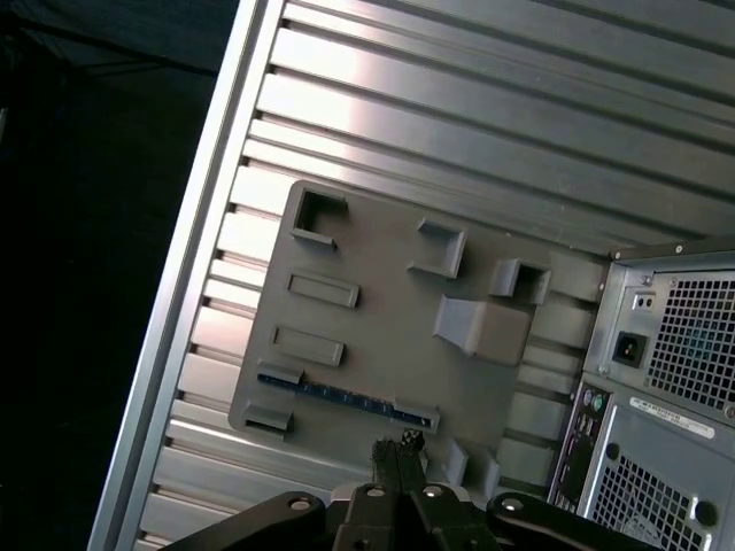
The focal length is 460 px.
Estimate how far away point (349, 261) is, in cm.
36.6
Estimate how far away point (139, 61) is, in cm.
112.7
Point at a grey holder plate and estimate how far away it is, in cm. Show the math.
Pixel: (356, 361)
Edge pixels: (357, 463), (427, 209)
Apparent size = sqrt((427 - 357)^2 + (463 - 209)^2) = 263 px
Real size: about 21.2 cm
Depth = focal length * real size / apparent size = 460 * 21.2 / 263 = 37.1 cm
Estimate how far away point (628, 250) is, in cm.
34.8
